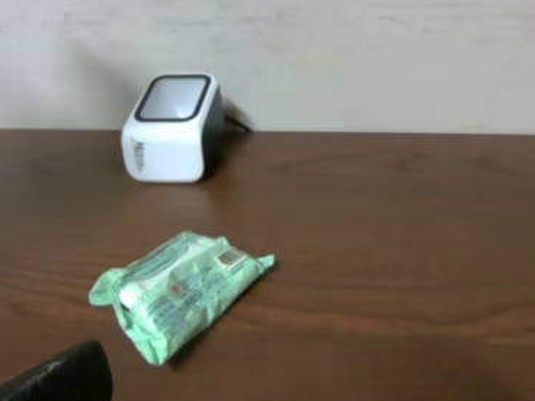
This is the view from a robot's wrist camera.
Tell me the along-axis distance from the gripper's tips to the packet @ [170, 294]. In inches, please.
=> 7.1in
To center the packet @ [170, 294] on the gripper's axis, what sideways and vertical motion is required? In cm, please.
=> 11.0cm left / 10.8cm down
